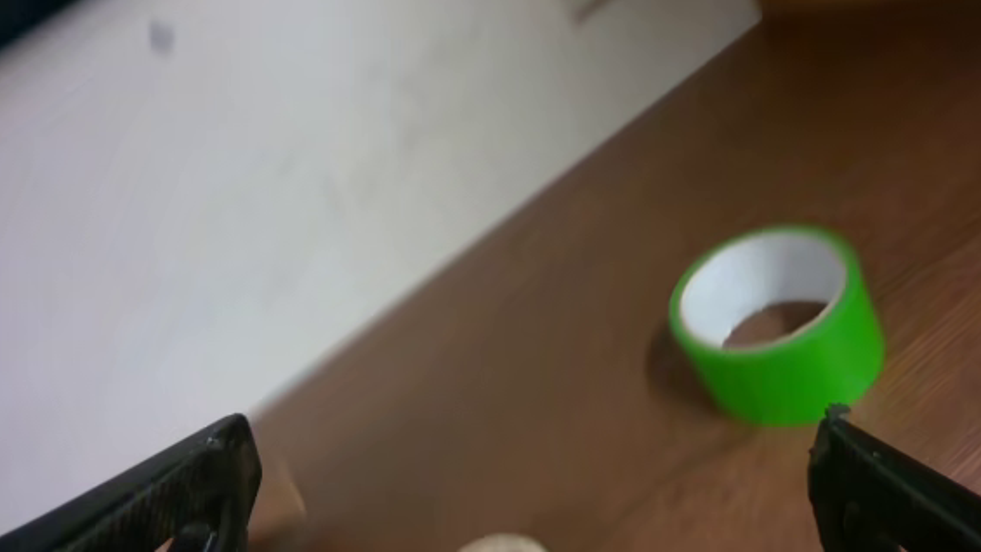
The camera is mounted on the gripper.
the green tape roll located at (776, 379) left/right from fingers ... right: 10.5 cm
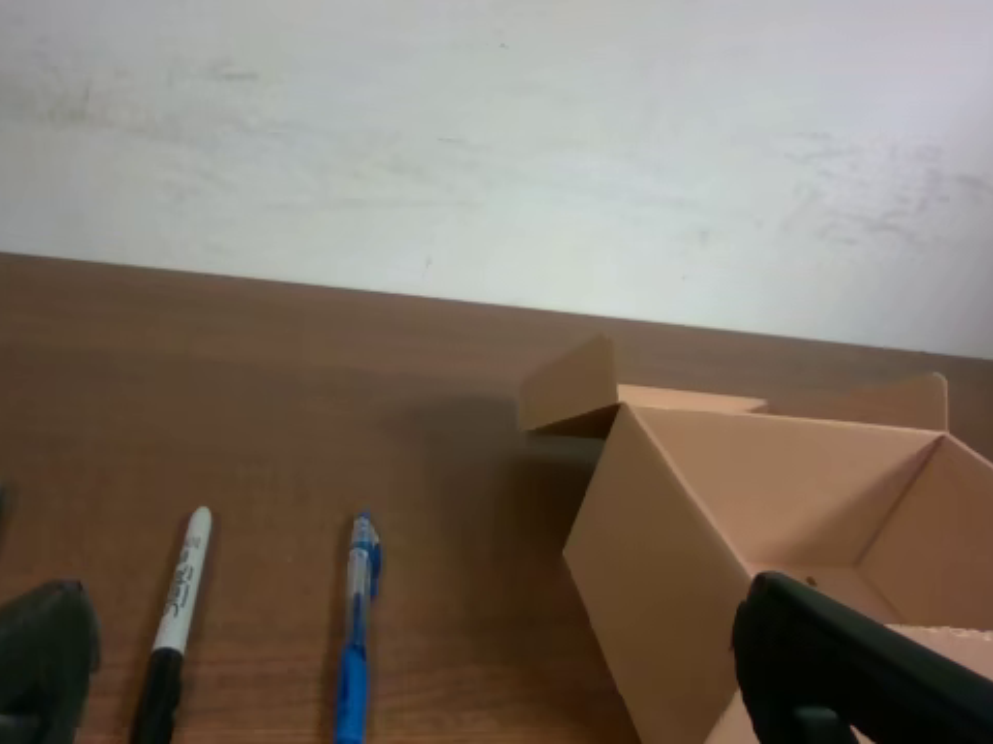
the blue pen located at (363, 565) left/right from fingers ... left: 2.8 cm
